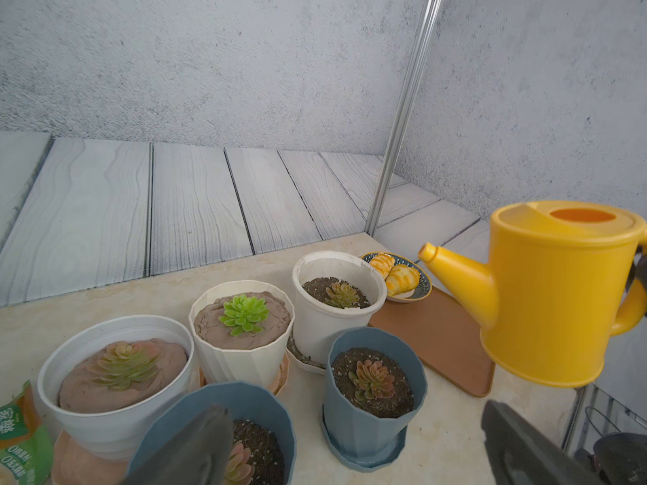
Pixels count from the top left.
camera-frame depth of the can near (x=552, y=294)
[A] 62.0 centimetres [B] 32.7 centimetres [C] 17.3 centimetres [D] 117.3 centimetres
C
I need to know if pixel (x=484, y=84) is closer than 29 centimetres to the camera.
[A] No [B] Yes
A
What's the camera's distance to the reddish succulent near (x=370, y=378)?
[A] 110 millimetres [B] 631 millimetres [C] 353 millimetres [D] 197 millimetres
C
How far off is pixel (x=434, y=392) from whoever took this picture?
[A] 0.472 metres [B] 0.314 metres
A
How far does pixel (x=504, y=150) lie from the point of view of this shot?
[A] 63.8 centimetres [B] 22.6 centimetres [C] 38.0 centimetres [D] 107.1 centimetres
A
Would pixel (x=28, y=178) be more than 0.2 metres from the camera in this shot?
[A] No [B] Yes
B
